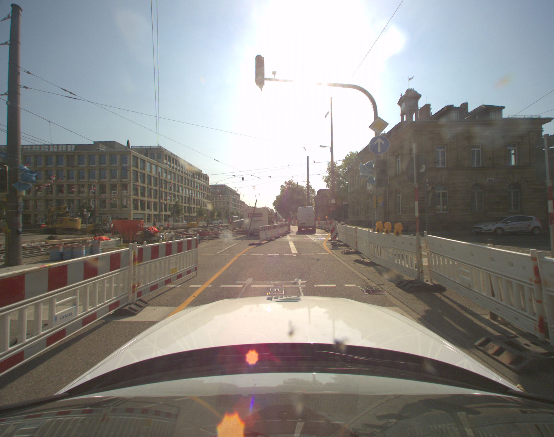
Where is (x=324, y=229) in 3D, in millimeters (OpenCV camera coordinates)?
(4637, 1220, 21894)

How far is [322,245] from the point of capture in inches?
444

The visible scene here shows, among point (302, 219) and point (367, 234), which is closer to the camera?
point (367, 234)

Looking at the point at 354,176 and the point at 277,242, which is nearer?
the point at 277,242

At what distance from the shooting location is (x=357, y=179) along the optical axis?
114 ft

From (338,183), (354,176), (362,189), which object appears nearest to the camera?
(362,189)

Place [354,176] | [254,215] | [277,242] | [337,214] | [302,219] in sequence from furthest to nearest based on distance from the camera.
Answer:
[337,214] > [354,176] > [302,219] > [254,215] > [277,242]

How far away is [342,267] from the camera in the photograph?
633 centimetres

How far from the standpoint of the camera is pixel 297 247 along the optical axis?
10.4 m

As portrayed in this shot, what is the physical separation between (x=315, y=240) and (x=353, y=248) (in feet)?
13.3

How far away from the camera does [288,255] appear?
27.4ft

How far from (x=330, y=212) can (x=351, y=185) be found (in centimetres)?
2943

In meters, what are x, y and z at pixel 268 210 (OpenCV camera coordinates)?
(-1.04, -0.63, 18.26)

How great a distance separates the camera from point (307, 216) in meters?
21.8

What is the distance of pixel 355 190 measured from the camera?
3436 centimetres

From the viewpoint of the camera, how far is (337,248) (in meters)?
9.84

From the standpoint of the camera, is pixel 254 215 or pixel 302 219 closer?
pixel 254 215

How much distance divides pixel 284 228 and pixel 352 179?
25442mm

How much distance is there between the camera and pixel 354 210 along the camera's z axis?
3841 cm

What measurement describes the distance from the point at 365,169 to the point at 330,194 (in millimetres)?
58644

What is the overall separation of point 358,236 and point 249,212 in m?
10.8

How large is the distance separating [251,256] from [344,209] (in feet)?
208

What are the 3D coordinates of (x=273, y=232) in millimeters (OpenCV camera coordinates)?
(-507, 1042, 14506)
